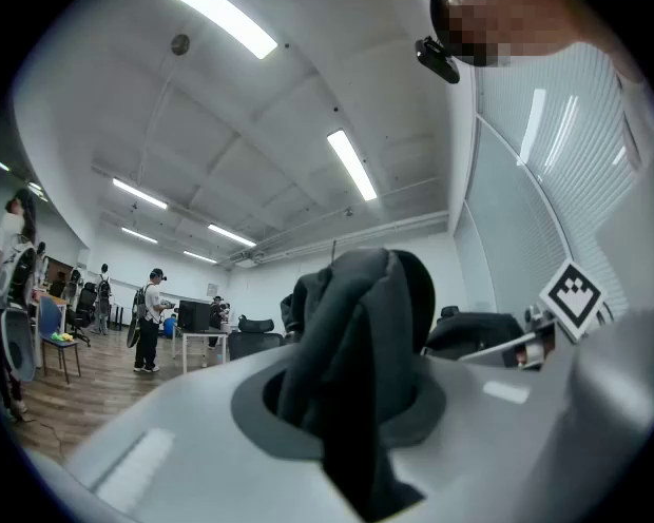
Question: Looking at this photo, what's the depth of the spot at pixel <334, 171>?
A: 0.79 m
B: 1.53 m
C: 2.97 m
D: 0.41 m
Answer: C: 2.97 m

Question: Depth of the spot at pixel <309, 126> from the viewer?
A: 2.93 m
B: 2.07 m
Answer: B: 2.07 m

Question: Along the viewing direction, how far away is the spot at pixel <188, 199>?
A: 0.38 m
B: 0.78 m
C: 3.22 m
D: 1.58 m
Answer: C: 3.22 m

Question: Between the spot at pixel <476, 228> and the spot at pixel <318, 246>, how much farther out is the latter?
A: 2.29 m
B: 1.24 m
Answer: A: 2.29 m

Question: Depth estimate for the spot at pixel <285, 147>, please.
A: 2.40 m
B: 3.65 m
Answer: A: 2.40 m

